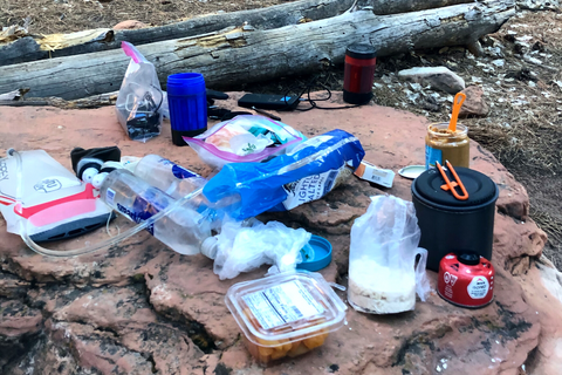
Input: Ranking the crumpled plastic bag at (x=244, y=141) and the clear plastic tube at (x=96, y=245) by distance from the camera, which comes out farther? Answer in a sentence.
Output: Seen from the camera, of the crumpled plastic bag at (x=244, y=141) and the clear plastic tube at (x=96, y=245) the further one is the crumpled plastic bag.
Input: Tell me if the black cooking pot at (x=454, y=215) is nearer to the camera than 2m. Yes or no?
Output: Yes.
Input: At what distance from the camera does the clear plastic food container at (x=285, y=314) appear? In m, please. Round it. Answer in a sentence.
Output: Along the camera's viewing axis, the clear plastic food container at (x=285, y=314) is 1.1m out.
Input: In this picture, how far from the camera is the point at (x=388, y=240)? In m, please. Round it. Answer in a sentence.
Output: The range from the camera to the point at (x=388, y=240) is 1.3m.
